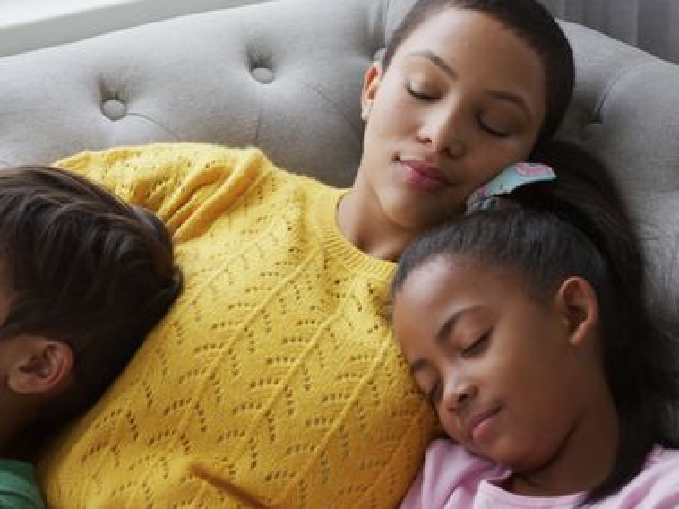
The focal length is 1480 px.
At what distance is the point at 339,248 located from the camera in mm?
1538

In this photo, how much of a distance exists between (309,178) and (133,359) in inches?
14.4

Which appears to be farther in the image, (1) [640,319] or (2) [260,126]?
(2) [260,126]

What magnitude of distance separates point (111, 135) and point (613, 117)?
0.57 m

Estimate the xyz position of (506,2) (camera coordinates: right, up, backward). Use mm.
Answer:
(177, 268, -1575)

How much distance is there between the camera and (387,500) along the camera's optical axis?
1.41 meters

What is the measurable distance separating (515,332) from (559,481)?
145 millimetres

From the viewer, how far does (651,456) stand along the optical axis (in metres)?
1.34

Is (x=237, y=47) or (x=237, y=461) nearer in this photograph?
(x=237, y=461)

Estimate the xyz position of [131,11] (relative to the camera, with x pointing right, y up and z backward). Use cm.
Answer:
(-27, 32, -198)

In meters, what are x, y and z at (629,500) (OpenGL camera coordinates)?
(0.25, -0.22, -1.29)

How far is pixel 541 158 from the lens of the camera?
62.1 inches

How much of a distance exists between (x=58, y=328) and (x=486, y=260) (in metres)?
0.41

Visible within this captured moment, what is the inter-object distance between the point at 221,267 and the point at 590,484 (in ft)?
1.40

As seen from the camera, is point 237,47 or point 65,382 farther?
point 237,47

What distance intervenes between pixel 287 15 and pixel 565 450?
737mm

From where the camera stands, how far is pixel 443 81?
59.7 inches

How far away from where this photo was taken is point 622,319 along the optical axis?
1.41m

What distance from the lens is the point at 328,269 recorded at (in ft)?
4.98

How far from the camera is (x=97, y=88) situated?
68.5 inches

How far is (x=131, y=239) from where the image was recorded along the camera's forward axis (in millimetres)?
1424
